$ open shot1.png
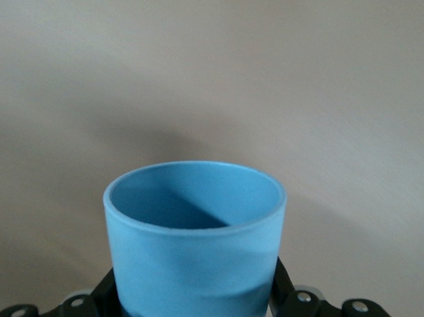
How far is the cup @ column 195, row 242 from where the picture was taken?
0.094 m
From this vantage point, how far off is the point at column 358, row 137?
0.227 m
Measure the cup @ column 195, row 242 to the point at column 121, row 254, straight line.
0.032 m
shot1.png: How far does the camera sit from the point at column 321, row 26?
0.222 m
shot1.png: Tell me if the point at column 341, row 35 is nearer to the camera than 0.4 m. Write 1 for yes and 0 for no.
1
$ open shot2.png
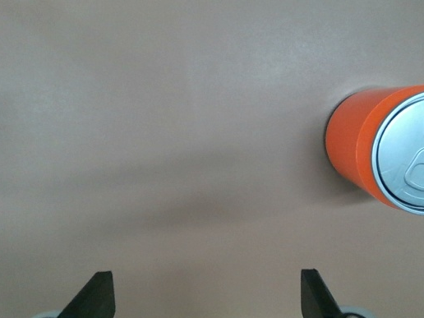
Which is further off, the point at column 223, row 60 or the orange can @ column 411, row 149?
The point at column 223, row 60
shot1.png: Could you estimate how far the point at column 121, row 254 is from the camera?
0.105 m
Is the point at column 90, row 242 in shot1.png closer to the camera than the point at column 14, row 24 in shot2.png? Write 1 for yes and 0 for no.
1
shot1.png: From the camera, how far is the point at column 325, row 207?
0.236 m
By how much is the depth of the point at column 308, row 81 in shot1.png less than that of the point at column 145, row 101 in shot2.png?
0.391 m
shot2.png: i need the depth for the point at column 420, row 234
0.621 m
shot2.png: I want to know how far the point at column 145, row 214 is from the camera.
0.667 m
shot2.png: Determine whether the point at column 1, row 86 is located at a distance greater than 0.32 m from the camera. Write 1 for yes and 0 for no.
1
